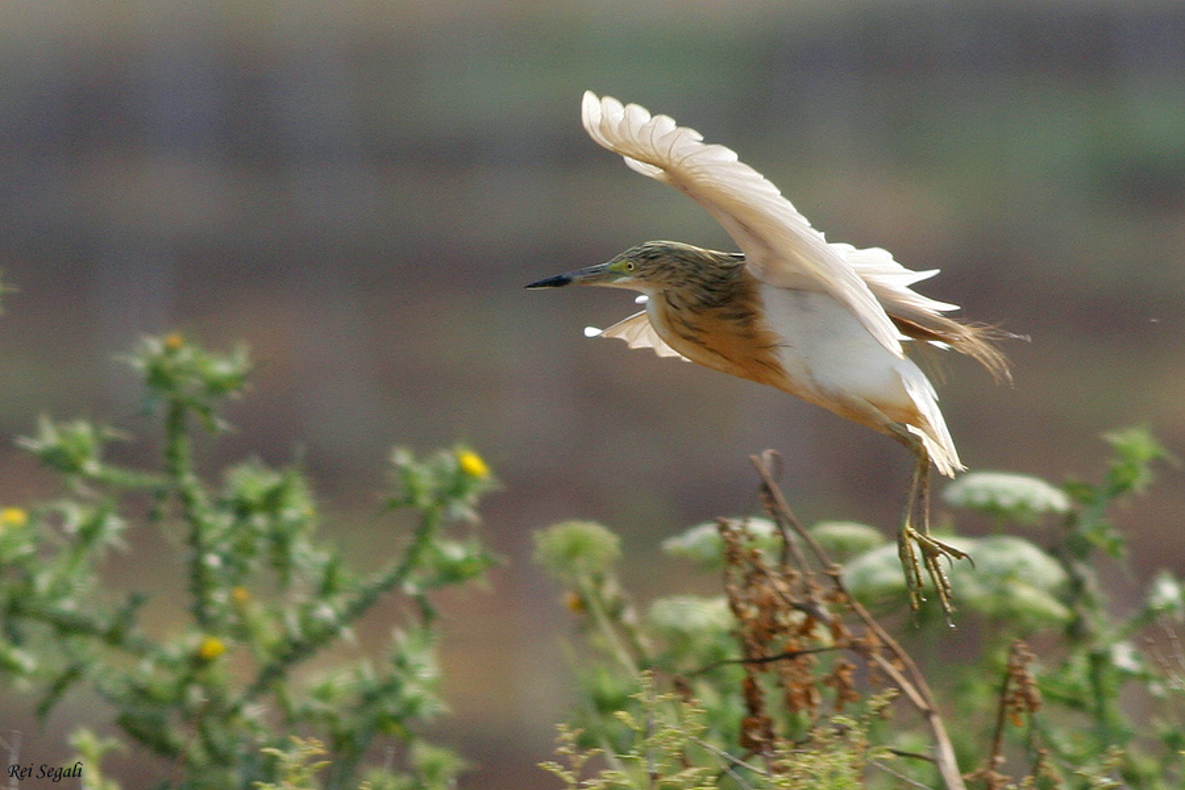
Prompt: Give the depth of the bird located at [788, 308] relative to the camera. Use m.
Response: 1.30 meters

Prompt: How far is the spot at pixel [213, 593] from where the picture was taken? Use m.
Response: 1.84 meters

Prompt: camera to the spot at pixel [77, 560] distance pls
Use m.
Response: 1.81 meters

